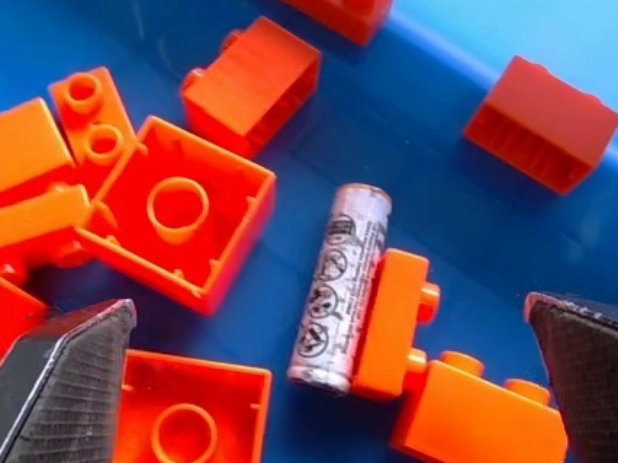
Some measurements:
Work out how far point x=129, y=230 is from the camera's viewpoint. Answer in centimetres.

Depth: 12.7 cm.

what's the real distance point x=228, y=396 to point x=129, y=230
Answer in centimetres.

~4.3 cm

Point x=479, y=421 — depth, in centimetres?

About 11.8 cm from the camera.

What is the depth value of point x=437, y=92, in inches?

Close to 6.7 in.

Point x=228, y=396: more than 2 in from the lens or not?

yep

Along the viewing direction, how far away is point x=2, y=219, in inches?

Around 4.9 in.

